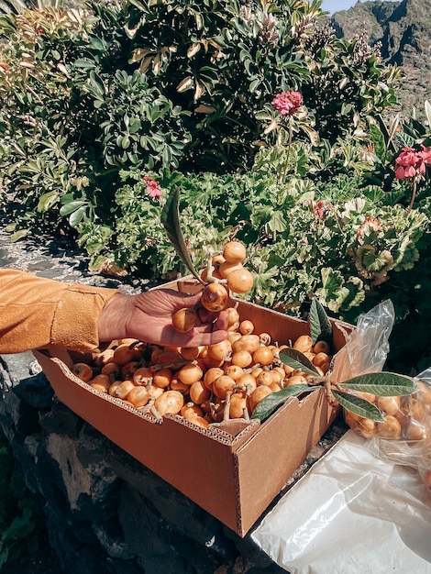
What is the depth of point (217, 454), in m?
0.483
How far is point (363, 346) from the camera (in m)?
0.587
